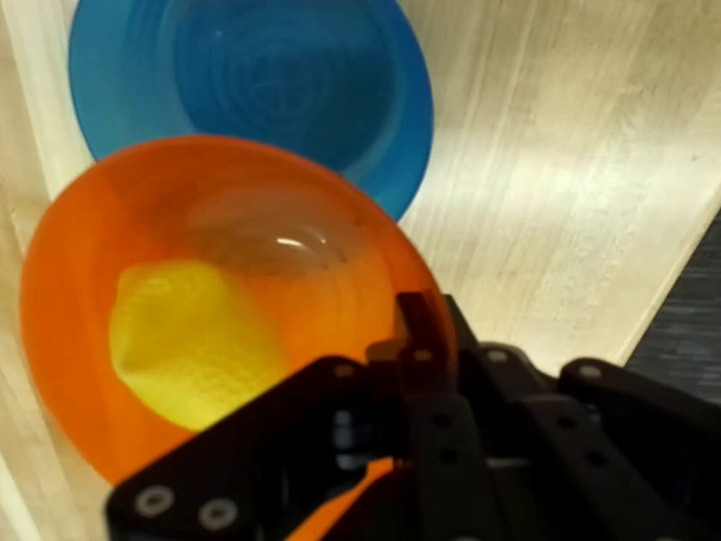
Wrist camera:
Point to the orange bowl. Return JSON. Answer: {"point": [74, 324]}
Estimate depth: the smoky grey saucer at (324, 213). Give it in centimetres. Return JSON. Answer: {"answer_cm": null}
